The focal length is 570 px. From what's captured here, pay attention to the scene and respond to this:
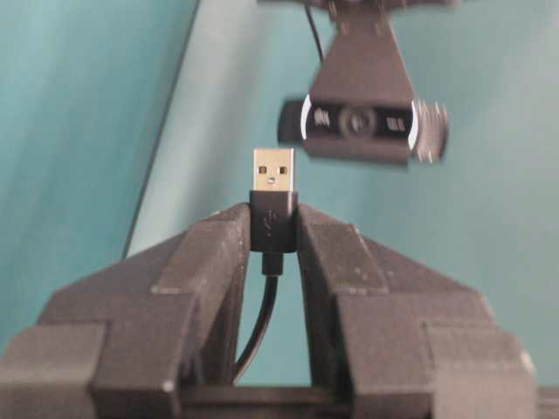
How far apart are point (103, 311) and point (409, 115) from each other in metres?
0.19

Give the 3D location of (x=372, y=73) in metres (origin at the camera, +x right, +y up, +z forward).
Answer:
(0.042, 0.062, 0.245)

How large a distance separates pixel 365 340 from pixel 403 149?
181 mm

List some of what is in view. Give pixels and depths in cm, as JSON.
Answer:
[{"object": "USB", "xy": [272, 185], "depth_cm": 15.7}]

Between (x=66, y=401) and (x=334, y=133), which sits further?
(x=334, y=133)

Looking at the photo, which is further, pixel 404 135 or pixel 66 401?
pixel 404 135

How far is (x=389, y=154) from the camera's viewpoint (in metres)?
0.24

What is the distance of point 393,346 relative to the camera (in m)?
0.07

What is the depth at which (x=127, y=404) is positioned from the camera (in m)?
0.07

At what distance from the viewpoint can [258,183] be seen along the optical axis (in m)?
0.16

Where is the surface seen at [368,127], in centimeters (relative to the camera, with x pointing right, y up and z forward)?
(4.0, 3.9, 24.7)

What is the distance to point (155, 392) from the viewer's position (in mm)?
64

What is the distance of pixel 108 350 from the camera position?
0.07 metres

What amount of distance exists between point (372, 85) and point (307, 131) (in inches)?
1.37

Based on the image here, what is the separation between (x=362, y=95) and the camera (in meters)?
0.25

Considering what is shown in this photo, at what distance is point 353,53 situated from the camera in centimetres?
24.7

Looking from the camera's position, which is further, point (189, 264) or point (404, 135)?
point (404, 135)

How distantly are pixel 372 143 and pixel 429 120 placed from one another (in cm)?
2.7
